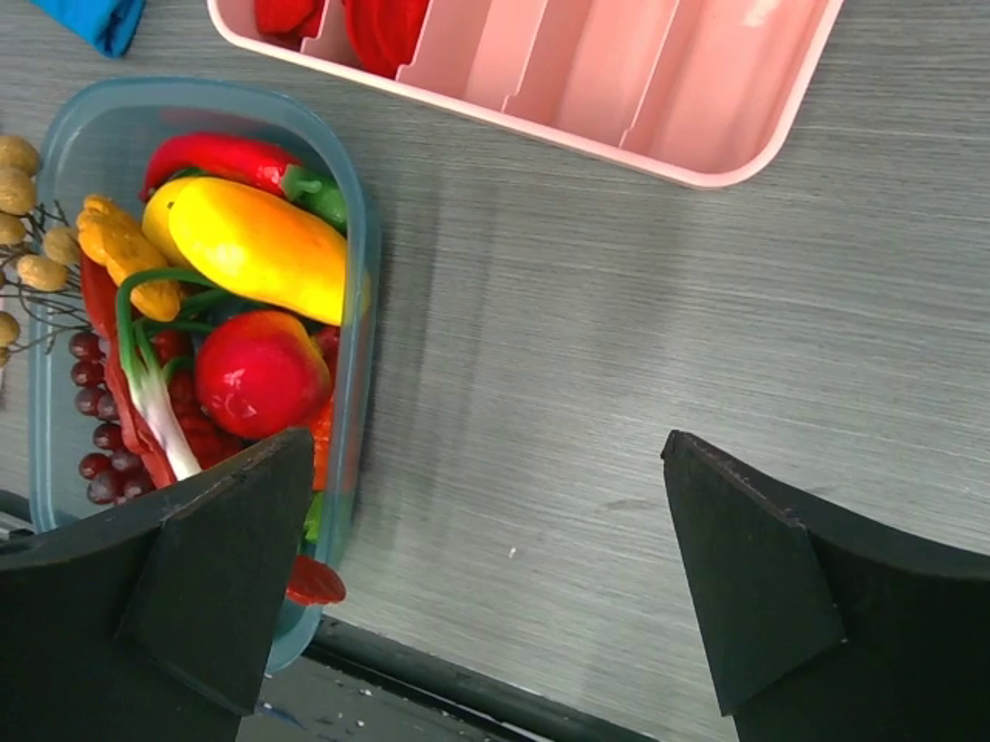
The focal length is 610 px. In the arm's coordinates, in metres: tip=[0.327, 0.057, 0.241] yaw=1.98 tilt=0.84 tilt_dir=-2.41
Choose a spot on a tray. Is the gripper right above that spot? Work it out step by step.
Tray: at (619, 79)
Going straight down, the gripper lands at: (616, 368)
Error right in the image ≈ -0.001 m
Error up in the image ≈ 0.163 m
Image right, in the arm's axes = (cos(yaw), sin(yaw)) = (cos(1.98), sin(1.98)) = (-0.398, 0.917)
Image up, in the arm's axes = (-sin(yaw), cos(yaw)) = (-0.917, -0.398)
Move = error right × image right + error up × image up = -0.001 × (-0.398, 0.917) + 0.163 × (-0.917, -0.398) = (-0.149, -0.066) m
Goal = tip + move = (0.327, 0.057) + (-0.149, -0.066) = (0.178, -0.009) m
Distance to move = √((-0.149)² + (-0.066)²) = 0.163 m
Lined up (within 0.02 m)? 0.163 ≥ 0.02, so no
